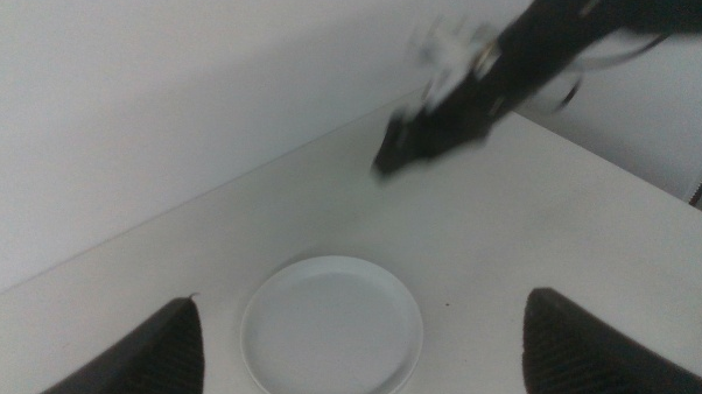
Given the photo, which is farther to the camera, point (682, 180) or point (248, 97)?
point (682, 180)

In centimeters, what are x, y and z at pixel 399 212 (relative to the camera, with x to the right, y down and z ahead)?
(6.4, 2.1, 69.9)

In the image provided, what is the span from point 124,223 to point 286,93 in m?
0.27

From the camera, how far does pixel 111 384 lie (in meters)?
0.08

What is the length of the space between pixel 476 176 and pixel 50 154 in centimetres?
53.0

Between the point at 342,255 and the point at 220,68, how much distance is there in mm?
273

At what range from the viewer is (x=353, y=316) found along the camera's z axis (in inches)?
22.96

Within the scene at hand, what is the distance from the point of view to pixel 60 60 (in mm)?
521

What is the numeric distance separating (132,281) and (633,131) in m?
0.80

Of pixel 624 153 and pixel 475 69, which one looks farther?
pixel 624 153

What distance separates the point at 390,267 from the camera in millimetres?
633

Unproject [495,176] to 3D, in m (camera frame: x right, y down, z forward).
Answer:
(0.204, -0.029, 0.747)

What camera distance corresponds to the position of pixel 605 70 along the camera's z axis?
34.58 inches

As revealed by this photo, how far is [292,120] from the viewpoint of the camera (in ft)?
2.53

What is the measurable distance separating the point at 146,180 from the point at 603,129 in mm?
752

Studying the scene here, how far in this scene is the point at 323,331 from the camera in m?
0.57

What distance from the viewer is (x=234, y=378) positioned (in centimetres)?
53.3

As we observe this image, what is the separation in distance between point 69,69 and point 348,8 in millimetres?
363

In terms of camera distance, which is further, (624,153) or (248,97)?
(624,153)

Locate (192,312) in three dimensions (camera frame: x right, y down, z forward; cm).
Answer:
(-3.4, 2.5, 11.3)

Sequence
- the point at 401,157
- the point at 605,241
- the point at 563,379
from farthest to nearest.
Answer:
1. the point at 605,241
2. the point at 401,157
3. the point at 563,379

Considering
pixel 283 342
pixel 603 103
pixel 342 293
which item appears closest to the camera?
pixel 283 342

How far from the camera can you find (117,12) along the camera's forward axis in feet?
1.75
